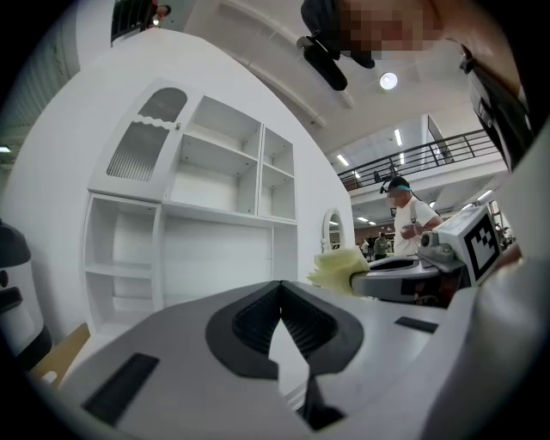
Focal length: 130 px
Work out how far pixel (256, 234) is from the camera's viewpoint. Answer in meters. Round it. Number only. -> 0.90
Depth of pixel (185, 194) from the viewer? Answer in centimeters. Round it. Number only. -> 62
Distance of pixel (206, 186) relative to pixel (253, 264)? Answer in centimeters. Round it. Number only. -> 58
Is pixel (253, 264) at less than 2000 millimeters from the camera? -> yes
